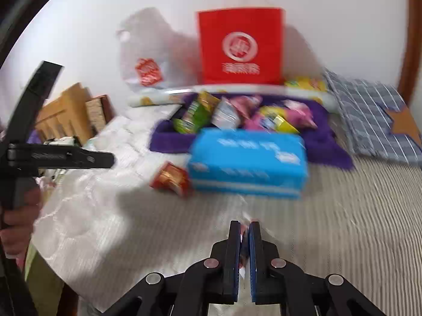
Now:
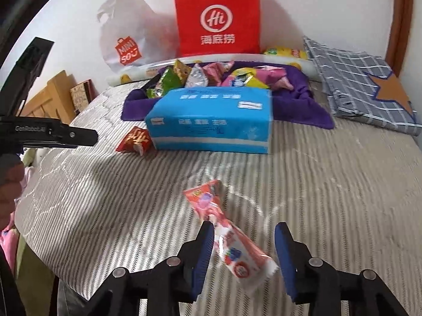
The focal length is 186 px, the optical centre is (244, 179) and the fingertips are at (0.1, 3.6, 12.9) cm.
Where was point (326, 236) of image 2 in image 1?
[347, 273]
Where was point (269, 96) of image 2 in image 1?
[303, 146]
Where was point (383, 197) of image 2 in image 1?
[393, 234]
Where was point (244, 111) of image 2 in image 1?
[282, 164]
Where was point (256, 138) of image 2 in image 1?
[289, 185]
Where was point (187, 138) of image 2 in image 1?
[225, 183]
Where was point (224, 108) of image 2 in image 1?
[263, 159]
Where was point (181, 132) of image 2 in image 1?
[220, 177]
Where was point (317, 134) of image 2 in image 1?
[340, 177]
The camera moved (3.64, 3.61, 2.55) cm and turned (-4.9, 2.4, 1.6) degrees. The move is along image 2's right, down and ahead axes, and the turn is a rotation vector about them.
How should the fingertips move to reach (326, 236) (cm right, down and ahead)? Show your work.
In image 1: (347, 273)
Lens distortion: too large to triangulate
Depth ≈ 16.6 cm
Right of the camera ≈ 8.2 cm
Down from the camera ≈ 5.7 cm
Offset = (right, down, depth) - fingertips = (8.2, 5.7, 16.6) - (0.1, 3.6, 12.9) = (8.1, 2.1, 3.7) cm
If I closed now, would that point be between the fingertips? no
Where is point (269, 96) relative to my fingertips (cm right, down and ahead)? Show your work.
In image 1: (303, 146)
Lens distortion: too large to triangulate
Depth ≈ 22.3 cm
Right of the camera ≈ 3.2 cm
Down from the camera ≈ -10.9 cm
Offset = (right, down, depth) - fingertips = (3.2, -10.9, 22.3) - (0.1, 3.6, 12.9) = (3.1, -14.5, 9.4) cm
If I closed now, would that point be between the fingertips? no
